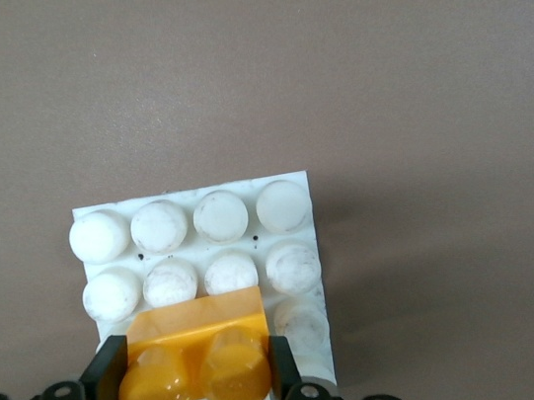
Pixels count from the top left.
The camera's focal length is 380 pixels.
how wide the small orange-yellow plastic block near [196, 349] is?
5.4 centimetres
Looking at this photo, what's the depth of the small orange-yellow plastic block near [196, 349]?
14.8 centimetres
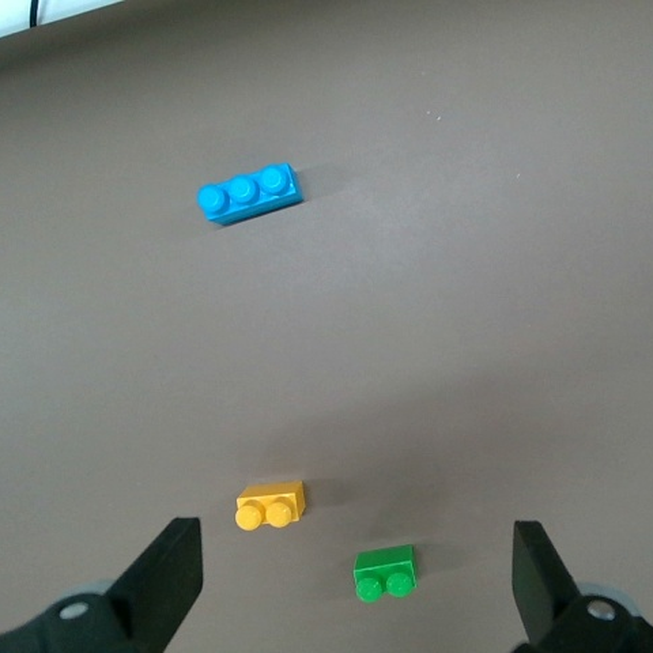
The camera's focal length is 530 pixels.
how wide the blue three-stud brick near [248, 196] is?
4.2 centimetres
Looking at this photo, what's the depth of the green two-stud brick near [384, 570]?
54.7 centimetres
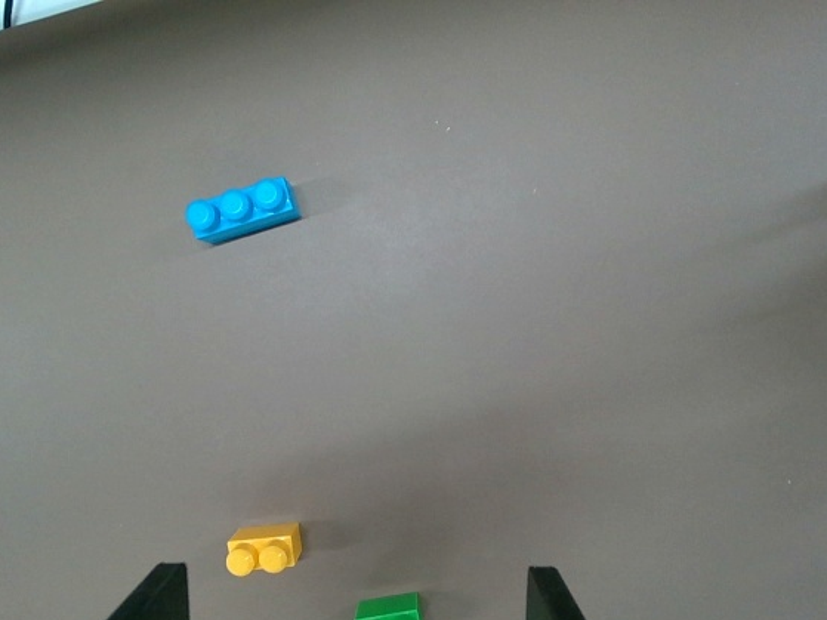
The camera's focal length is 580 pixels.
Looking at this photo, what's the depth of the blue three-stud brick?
51.9 centimetres
